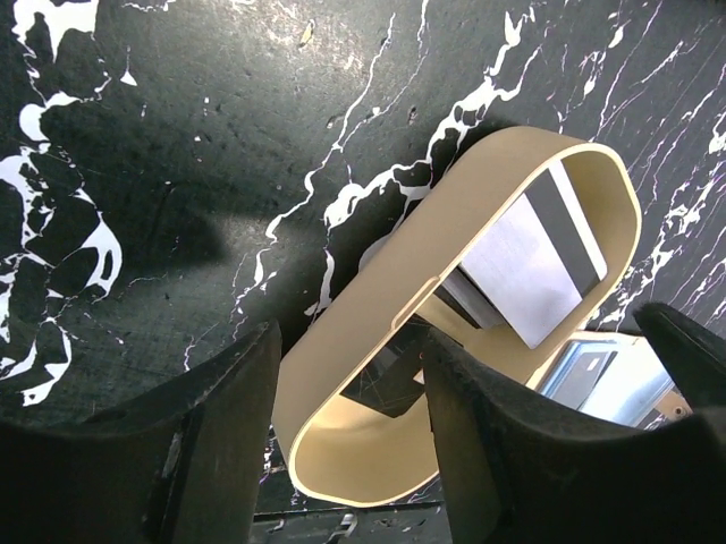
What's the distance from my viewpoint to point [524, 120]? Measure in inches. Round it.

It's 8 in away.

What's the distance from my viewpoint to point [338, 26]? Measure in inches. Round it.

It's 6 in away.

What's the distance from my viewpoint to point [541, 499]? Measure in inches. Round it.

It's 2 in away.

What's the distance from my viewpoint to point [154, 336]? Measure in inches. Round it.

It's 7 in away.

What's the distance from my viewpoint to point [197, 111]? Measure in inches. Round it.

It's 5 in away.

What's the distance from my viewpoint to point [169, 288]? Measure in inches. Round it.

It's 6 in away.

